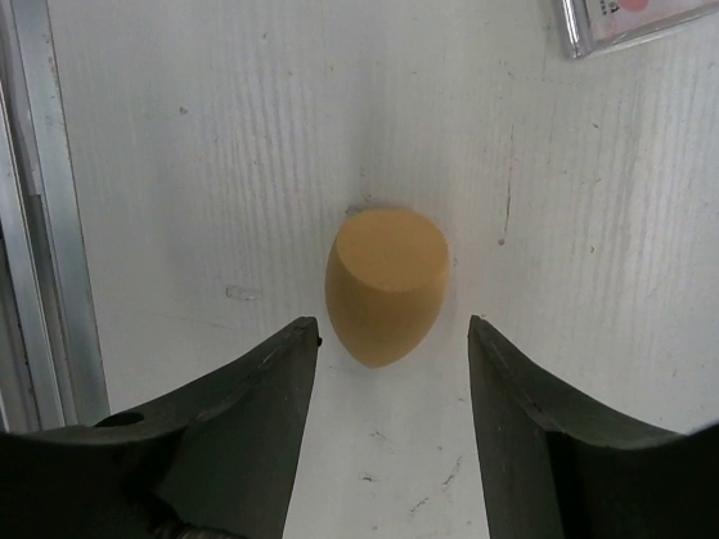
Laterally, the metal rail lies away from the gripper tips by one hundred thirty-two millimetres to the left.
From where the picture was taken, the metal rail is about one hundred eighty-one millimetres away.
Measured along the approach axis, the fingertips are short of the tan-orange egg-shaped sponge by eleven millimetres.
